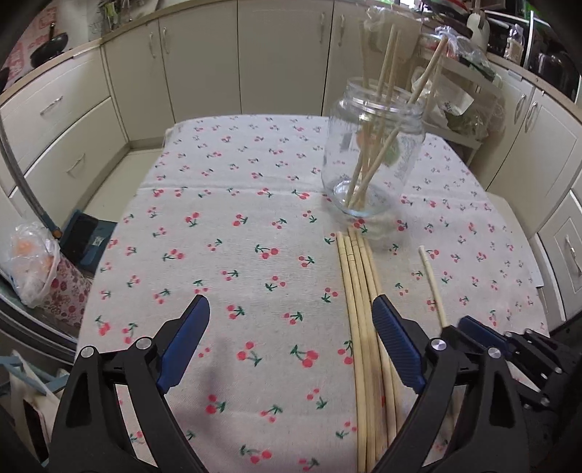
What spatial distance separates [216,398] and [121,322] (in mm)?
95

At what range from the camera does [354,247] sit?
0.189 meters

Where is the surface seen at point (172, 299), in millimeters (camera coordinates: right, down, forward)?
(-89, 47, 150)

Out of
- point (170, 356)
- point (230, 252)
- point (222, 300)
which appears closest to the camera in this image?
point (170, 356)

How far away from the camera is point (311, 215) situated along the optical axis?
212 millimetres

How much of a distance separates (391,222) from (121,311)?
0.261 m

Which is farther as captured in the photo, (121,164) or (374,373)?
(121,164)

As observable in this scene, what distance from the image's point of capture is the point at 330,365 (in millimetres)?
130

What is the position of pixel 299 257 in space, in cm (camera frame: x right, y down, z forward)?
(0.8, 1.6, 18.3)

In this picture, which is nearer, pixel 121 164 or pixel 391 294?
pixel 391 294

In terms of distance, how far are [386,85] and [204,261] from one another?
8.45 inches

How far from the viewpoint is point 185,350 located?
0.080 metres

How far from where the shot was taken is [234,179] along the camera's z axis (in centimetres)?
23.8

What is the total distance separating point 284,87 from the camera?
32.44 inches

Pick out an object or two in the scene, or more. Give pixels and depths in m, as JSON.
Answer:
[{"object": "jar", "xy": [371, 153], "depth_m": 0.159}]

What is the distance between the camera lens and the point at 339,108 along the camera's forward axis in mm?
157

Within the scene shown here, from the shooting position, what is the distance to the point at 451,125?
2.008 feet
